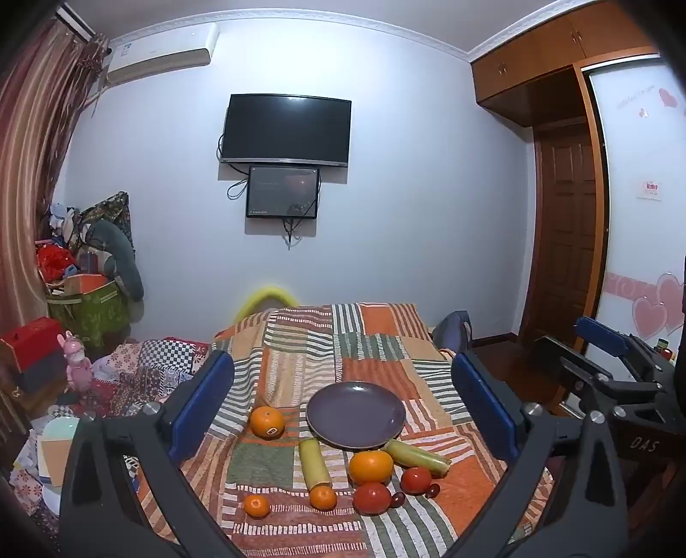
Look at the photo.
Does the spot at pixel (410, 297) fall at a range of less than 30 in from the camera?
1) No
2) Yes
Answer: 1
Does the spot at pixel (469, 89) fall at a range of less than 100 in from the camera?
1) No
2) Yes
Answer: 2
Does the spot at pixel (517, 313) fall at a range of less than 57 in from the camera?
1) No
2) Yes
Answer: 1
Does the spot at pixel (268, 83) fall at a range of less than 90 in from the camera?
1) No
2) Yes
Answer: 2
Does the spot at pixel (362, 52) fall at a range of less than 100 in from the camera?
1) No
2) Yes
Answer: 2
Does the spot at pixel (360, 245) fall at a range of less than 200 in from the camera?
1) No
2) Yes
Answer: 2
